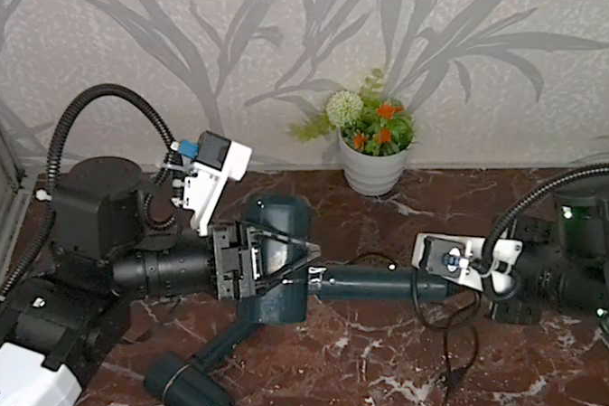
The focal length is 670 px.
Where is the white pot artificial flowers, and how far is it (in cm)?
(375, 134), 107.7 cm
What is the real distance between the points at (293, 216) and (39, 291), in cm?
22.6
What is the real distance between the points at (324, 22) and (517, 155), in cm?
45.5
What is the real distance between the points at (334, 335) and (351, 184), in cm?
29.9
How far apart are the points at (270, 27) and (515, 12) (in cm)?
38.2
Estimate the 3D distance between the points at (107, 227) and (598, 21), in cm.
87.8
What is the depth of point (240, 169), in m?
0.595
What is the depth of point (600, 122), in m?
1.199
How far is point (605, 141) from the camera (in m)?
1.226
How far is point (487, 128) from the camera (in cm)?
121.6
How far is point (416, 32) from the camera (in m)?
1.059
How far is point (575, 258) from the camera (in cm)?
51.7
